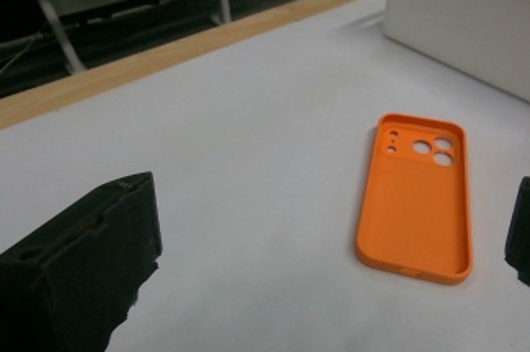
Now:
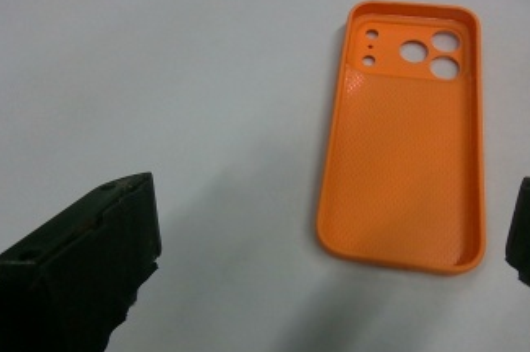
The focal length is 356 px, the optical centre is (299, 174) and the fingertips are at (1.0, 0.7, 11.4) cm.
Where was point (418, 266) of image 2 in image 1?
[428, 272]
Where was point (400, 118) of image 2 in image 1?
[413, 185]
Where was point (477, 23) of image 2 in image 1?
[463, 133]
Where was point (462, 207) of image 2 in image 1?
[457, 241]
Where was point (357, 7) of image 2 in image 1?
[384, 116]
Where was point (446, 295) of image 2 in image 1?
[446, 299]
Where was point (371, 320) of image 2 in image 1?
[391, 314]
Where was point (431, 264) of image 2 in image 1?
[436, 271]
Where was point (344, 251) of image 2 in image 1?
[376, 257]
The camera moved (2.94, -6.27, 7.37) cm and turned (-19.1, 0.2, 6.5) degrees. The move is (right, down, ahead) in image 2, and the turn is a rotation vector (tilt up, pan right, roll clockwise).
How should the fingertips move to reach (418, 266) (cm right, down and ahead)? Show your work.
Same point in image 1: (428, 272)
Lens distortion: small
Without the rotation = (428, 272) rotated by (19.1, -0.2, -6.5) degrees = (426, 137)
Parallax in y = 137 - 266 = -129 px
Pixels from centre = 137 - 174 = -37 px
Depth = (focal length * move down - pixels from centre * move ahead) / parallax = (356 * (-6.27) - (-37) * 7.37) / (-129) = (-2232.12 - (-272.69)) / (-129) = -1959.43 / (-129) = 15.2 cm
Right of the camera = (x - centre x) * depth / focal length = (418 - 299) * 15.2 / 356 = 5.1 cm
Down from the camera = (y - centre y) * depth / focal length = (266 - 174) * 15.2 / 356 = 3.9 cm
Offset = (right, down, depth) - fingertips = (5.1, 3.9, 15.2) - (1.0, 0.7, 11.4) = (4.1, 3.2, 3.8) cm
Between the fingers? no
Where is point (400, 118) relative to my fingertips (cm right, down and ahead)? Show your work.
Same point in image 1: (413, 185)
Lens distortion: small
Without the rotation = (413, 185) rotated by (19.1, -0.2, -6.5) degrees = (411, 49)
Parallax in y = 49 - 118 = -69 px
Pixels from centre = 49 - 174 = -125 px
Depth = (focal length * move down - pixels from centre * move ahead) / parallax = (356 * (-6.27) - (-125) * 7.37) / (-69) = (-2232.12 - (-921.25)) / (-69) = -1310.87 / (-69) = 19.0 cm
Right of the camera = (x - centre x) * depth / focal length = (400 - 299) * 19.0 / 356 = 5.4 cm
Down from the camera = (y - centre y) * depth / focal length = (118 - 174) * 19.0 / 356 = -3.0 cm
Offset = (right, down, depth) - fingertips = (5.4, -3.0, 19.0) - (1.0, 0.7, 11.4) = (4.4, -3.7, 7.6) cm
Between the fingers? no
